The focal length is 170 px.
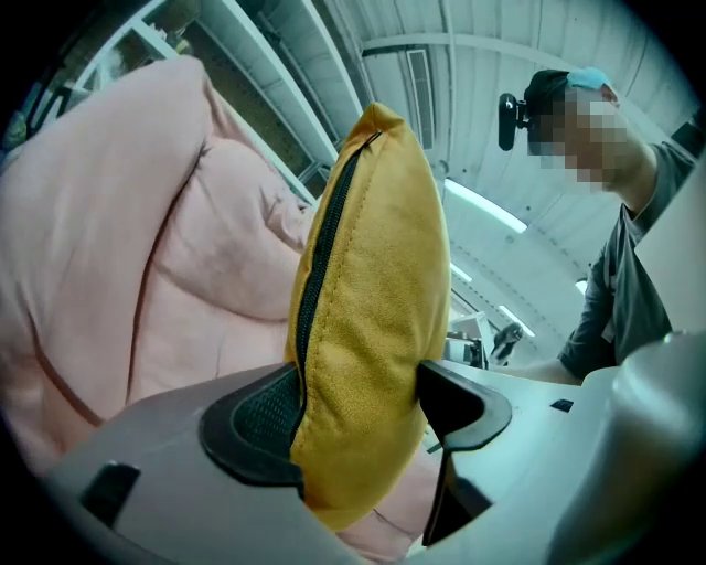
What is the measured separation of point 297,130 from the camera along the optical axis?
1.251 meters

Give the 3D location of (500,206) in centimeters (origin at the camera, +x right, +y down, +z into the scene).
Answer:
(172.8, -90.0, 153.4)

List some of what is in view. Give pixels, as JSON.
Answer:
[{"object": "dark zipper", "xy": [330, 226]}]

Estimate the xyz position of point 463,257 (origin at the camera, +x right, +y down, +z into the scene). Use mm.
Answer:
(2576, -579, 3573)

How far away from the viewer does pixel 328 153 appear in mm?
1287

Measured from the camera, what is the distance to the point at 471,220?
2593 mm

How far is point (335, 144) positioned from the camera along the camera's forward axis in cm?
169.0

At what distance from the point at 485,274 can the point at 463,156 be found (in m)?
2.735

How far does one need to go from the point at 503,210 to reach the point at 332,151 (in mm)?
1993

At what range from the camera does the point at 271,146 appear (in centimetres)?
130.4

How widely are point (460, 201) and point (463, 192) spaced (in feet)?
2.612

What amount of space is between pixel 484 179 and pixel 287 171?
2.405 meters

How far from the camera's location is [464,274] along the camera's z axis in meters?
3.827

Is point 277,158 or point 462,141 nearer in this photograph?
point 277,158

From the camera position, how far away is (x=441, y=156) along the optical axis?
6.367 feet

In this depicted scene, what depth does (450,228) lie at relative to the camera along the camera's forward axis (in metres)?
3.345
